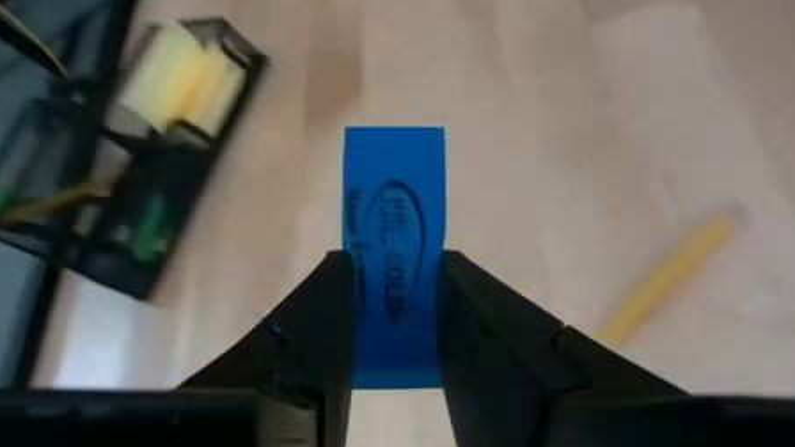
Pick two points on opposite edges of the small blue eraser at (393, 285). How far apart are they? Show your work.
Actual size ≈ 5.1 cm
Endpoints: (393, 128), (393, 387)
Apparent size = 387 - 128 = 259 px
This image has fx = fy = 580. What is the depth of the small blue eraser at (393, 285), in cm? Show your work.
Depth = focal length × actual size / apparent size = 580 × 5.1 / 259 = 11.4 cm
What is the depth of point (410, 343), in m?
0.11
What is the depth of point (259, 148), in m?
0.41
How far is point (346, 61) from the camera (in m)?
0.40
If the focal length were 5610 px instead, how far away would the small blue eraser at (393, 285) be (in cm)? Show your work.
Depth = focal length × actual size / apparent size = 5610 × 5.1 / 259 = 110.5 cm
